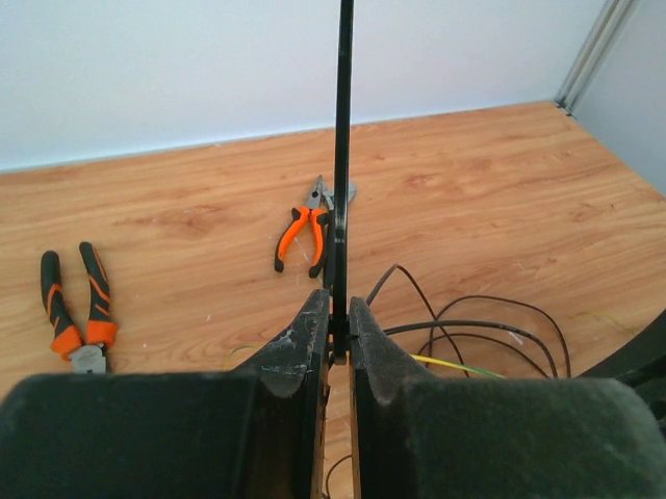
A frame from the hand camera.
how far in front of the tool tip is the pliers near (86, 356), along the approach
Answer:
7.6 cm.
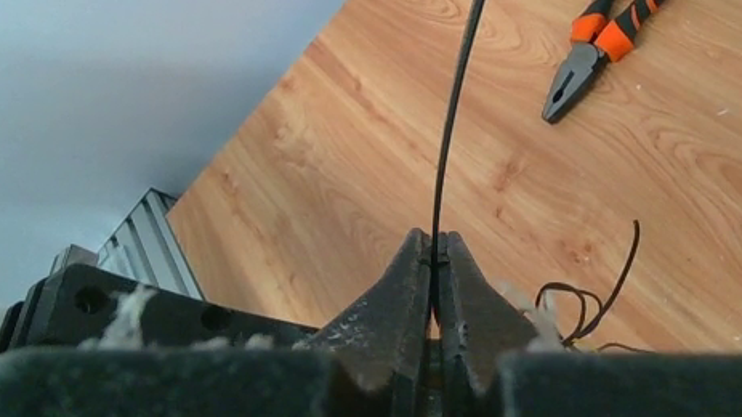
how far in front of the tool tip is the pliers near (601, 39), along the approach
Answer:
29.6 cm.
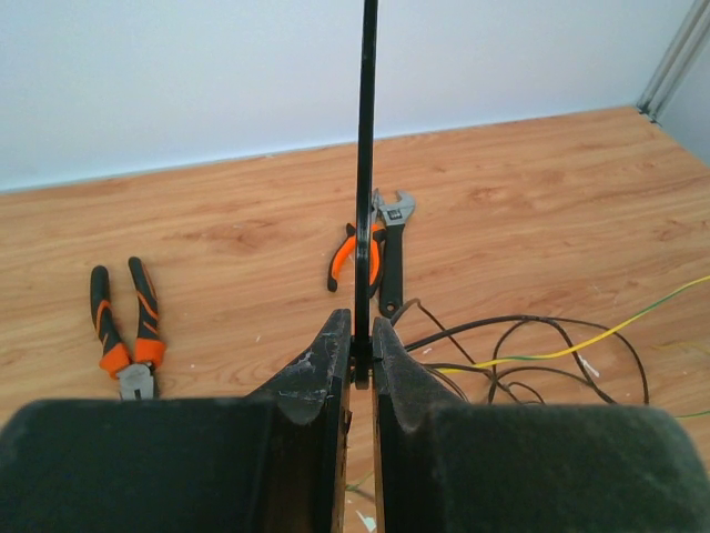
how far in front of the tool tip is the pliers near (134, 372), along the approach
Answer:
8.8 cm.
